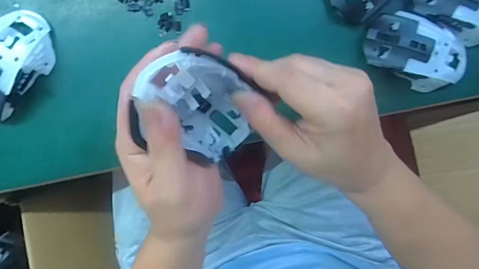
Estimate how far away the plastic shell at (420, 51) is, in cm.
36.7
